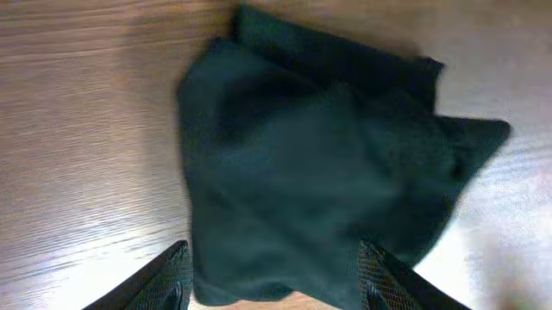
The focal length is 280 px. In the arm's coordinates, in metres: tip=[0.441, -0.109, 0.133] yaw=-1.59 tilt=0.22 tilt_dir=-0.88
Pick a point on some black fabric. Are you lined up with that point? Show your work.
Black fabric: at (326, 162)
Going straight down, the gripper lands at: (250, 158)
Error right in the image ≈ 0.052 m
Error up in the image ≈ -0.003 m
Image right, in the arm's axes = (cos(yaw), sin(yaw)) = (cos(-1.59), sin(-1.59)) = (-0.019, -1.000)
Image up, in the arm's axes = (-sin(yaw), cos(yaw)) = (1.000, -0.019)
Move = error right × image right + error up × image up = 0.052 × (-0.019, -1.000) + (-0.003) × (1.000, -0.019) = (-0.004, -0.052) m
Target = tip + move = (0.441, -0.109) + (-0.004, -0.052) = (0.437, -0.161) m
Length of the move = √((-0.004)² + (-0.052)²) = 0.052 m
Lined up (within 0.02 m)? 0.052 ≥ 0.02, so no
